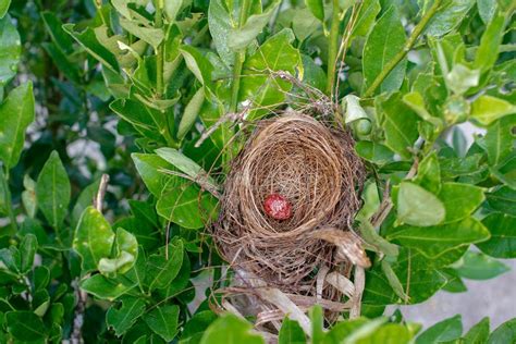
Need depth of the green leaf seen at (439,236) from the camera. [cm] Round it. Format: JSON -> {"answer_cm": 69}
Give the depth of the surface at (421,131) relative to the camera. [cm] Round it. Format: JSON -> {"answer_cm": 69}
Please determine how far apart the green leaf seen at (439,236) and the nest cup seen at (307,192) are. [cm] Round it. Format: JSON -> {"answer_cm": 16}
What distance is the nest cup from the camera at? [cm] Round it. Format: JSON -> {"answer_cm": 83}
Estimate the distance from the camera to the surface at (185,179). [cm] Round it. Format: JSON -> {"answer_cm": 79}
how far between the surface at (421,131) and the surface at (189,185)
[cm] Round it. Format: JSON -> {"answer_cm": 18}
